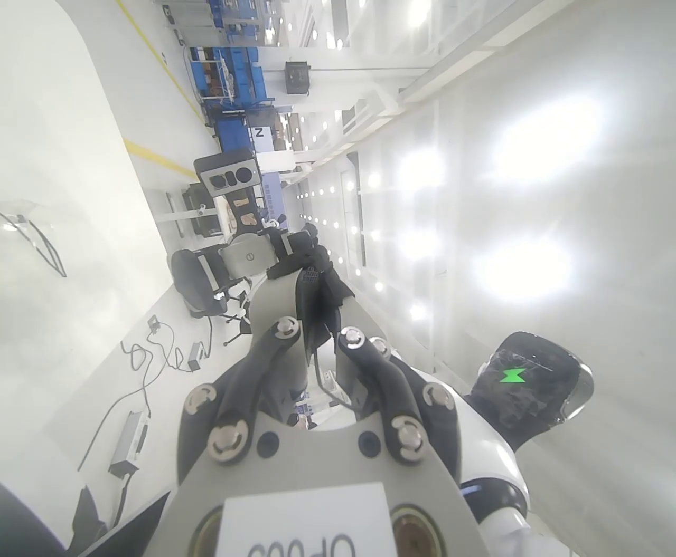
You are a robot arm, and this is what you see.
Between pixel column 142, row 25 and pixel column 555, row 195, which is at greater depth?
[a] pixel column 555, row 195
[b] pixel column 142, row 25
[a] pixel column 555, row 195
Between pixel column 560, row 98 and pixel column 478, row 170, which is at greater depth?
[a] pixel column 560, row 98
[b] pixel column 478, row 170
[b] pixel column 478, row 170
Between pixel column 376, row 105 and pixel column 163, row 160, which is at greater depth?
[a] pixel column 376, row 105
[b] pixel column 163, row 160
[a] pixel column 376, row 105
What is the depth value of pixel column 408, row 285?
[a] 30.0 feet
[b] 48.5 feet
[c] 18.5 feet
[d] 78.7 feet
[c] 18.5 feet
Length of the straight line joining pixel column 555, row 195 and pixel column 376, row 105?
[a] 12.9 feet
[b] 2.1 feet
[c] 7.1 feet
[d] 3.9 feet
[a] 12.9 feet
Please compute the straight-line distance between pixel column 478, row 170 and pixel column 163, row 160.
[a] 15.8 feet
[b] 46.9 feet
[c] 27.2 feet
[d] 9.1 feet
[a] 15.8 feet
